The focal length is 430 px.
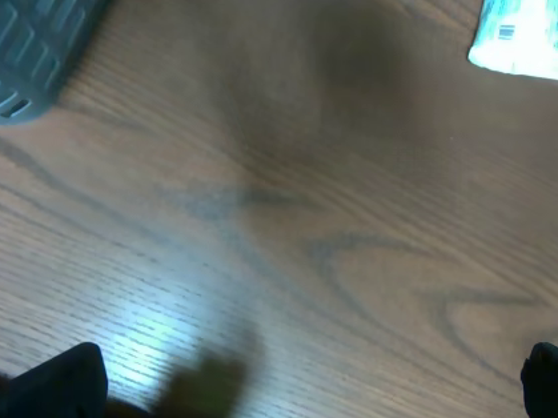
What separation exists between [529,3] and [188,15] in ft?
0.898

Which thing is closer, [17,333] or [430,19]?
[17,333]

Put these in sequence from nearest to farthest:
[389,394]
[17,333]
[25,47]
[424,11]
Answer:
[25,47] → [17,333] → [389,394] → [424,11]

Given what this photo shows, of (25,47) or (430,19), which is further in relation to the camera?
(430,19)

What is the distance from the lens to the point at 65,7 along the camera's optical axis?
0.849 ft

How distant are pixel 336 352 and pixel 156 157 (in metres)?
0.202

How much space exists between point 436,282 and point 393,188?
0.087 m

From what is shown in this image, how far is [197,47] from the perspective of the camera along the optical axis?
1.100 ft

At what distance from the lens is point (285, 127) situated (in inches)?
13.43

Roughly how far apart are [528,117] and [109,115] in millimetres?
349

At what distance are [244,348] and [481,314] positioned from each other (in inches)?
7.90

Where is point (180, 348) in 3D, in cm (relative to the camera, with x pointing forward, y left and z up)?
(32.0, 7.1, -10.2)

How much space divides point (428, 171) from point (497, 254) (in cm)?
9.6

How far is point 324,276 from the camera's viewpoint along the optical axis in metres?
0.338

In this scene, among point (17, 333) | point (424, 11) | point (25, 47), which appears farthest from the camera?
point (424, 11)

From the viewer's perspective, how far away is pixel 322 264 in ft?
1.110

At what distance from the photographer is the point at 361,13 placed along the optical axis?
1.166ft

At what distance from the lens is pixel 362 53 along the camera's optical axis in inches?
13.91

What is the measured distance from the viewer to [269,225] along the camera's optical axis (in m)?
0.334

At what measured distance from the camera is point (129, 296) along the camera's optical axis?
31.8cm

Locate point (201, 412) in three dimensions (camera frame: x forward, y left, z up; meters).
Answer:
(0.319, 0.056, -0.150)

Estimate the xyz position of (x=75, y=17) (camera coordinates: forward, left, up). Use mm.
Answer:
(278, 126, 119)
